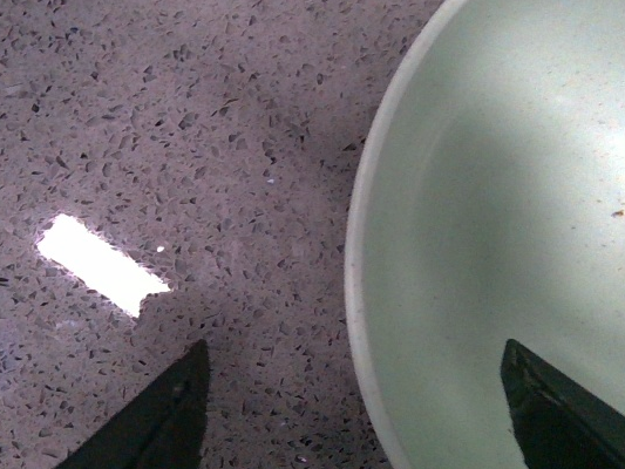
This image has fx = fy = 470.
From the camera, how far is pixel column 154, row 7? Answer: 12.3 cm.
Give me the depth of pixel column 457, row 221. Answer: 12.3 cm.
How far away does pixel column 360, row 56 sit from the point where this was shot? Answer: 13.0 cm.
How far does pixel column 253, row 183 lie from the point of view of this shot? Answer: 12.5 cm.
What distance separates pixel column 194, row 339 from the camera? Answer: 12.1 cm.
